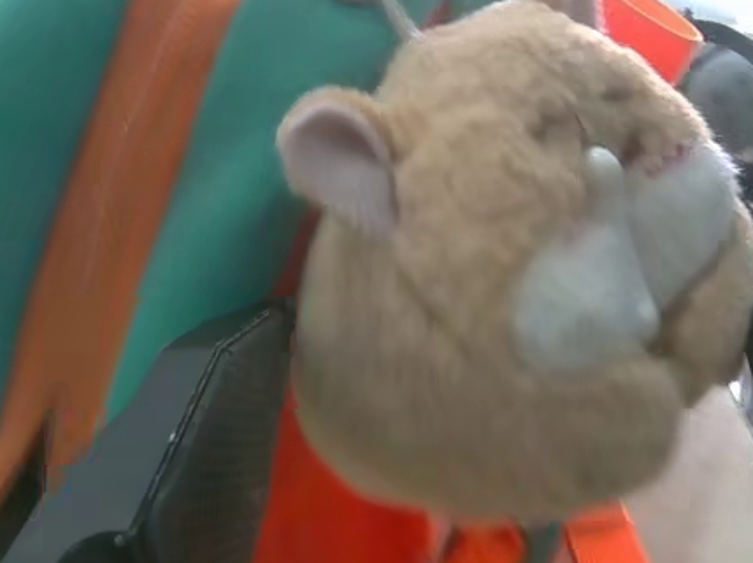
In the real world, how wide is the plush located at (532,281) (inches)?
It measures about 2.7in.
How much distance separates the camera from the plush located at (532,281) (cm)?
Maybe 8.5cm.
